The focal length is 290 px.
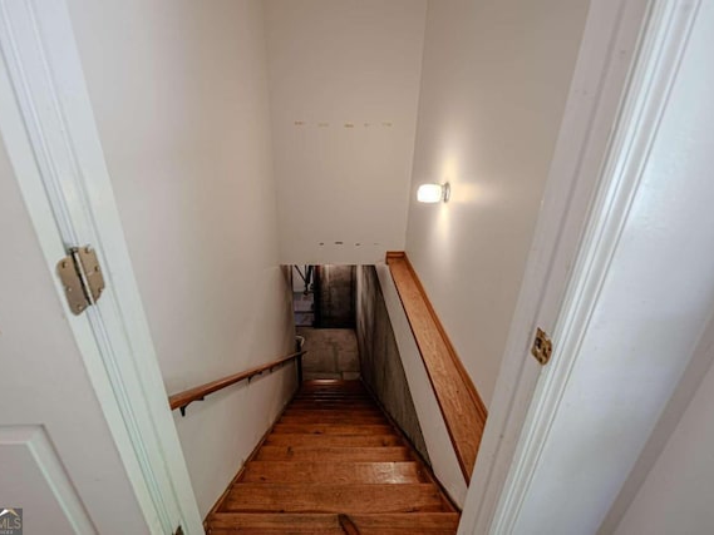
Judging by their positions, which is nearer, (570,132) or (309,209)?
(570,132)

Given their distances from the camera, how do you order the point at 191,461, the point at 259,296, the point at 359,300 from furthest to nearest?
1. the point at 359,300
2. the point at 259,296
3. the point at 191,461

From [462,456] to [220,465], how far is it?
105 cm

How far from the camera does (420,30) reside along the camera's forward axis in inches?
88.0

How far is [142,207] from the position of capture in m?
0.75

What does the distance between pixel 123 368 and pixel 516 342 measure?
0.82 metres

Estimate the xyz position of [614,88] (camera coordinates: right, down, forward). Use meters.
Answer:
(0.35, -0.25, 0.42)

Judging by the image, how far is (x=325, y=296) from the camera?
6791 mm

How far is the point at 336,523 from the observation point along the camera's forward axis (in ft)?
3.80

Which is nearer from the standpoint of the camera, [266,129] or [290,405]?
[266,129]

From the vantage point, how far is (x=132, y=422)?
61 centimetres

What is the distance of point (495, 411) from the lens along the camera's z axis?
2.44ft

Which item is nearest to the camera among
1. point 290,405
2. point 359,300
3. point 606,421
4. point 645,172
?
point 645,172

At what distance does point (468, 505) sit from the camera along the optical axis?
2.87ft

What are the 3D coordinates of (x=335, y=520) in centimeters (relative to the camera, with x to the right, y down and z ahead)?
(-9, 101, 116)

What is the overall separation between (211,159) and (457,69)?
1.35 metres

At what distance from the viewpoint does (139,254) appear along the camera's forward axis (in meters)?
0.74

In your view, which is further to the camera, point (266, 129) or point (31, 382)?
point (266, 129)

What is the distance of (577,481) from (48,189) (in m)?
1.16

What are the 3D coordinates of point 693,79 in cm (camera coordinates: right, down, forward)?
(41, -23, 38)

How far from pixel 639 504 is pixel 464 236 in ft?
3.49

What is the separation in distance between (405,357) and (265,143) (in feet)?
6.75

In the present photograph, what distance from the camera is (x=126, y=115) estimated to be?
692 mm
